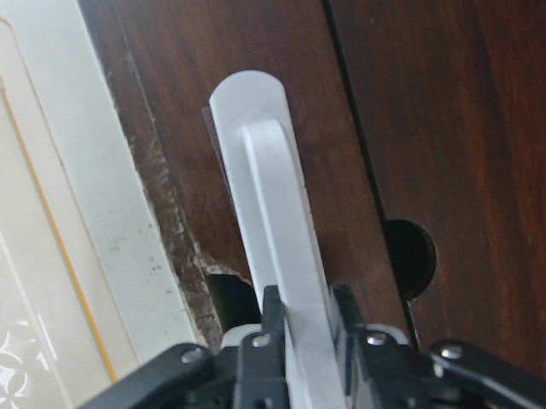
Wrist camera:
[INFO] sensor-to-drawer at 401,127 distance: 7 inches.
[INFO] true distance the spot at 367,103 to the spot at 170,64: 3 inches.
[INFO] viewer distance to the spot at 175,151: 6 inches.
